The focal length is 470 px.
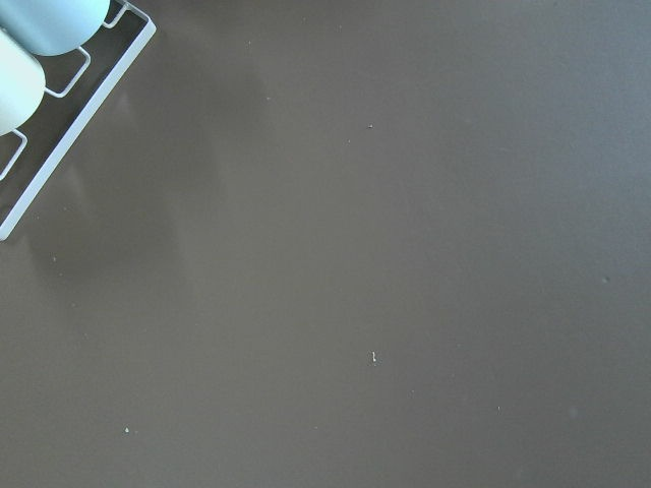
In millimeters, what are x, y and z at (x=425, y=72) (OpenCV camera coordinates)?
(84, -148, 401)

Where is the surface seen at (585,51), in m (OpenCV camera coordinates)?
(0.221, -0.167, 0.402)

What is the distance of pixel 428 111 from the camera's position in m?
0.399

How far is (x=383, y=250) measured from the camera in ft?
1.278

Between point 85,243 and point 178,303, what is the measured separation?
0.092 m

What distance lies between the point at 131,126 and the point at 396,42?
0.235 meters

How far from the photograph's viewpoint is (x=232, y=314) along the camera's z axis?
1.266 ft

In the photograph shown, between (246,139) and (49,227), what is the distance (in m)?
0.179

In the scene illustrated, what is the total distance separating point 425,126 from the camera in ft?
1.304

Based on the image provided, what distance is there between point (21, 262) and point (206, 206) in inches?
6.28

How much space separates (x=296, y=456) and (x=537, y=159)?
12.35 inches

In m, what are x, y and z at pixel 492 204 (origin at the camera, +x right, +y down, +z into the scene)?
(0.138, -0.035, 0.392)

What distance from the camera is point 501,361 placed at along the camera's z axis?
382 millimetres

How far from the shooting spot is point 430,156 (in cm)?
39.6

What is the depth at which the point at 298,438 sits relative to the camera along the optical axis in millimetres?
378

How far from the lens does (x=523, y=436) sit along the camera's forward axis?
377 mm

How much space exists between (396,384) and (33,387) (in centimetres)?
29.4

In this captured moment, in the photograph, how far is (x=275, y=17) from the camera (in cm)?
40.5
